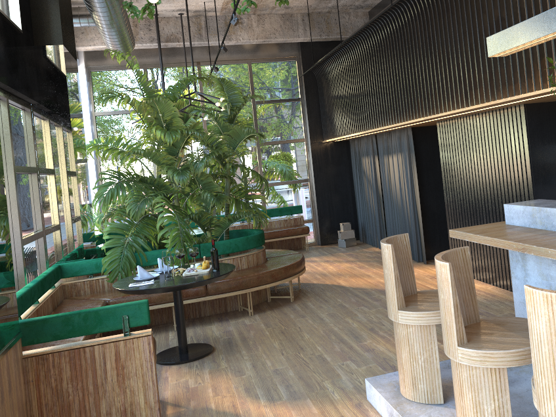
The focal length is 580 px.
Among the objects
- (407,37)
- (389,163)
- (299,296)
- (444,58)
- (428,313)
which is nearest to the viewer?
(428,313)

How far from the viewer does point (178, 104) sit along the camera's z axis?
1121 centimetres

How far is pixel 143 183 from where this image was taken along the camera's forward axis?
7566 millimetres

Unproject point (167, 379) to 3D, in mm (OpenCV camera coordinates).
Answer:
(-889, 1403, 5125)

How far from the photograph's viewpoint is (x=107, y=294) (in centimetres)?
671

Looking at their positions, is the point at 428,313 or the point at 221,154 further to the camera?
the point at 221,154

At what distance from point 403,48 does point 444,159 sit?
1.55m

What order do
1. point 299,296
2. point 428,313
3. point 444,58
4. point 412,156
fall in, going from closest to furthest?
point 428,313 → point 444,58 → point 299,296 → point 412,156

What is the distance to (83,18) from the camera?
29.6ft

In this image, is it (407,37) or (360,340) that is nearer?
(360,340)

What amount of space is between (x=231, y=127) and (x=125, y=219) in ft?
5.53

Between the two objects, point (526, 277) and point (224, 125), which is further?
point (224, 125)

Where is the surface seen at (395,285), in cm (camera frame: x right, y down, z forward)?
(72, 47, 354)

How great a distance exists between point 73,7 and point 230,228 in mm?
4666

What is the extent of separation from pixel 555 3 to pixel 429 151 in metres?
4.48

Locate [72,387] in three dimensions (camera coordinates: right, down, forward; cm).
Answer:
(-131, 115, 411)

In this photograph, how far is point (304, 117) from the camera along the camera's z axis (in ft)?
38.0

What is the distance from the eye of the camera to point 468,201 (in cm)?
699

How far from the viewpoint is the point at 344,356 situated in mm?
5039

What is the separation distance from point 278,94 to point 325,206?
7.94 ft

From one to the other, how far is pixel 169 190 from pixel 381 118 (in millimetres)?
3115

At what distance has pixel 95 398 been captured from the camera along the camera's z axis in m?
4.14

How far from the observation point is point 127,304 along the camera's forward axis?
13.7 ft
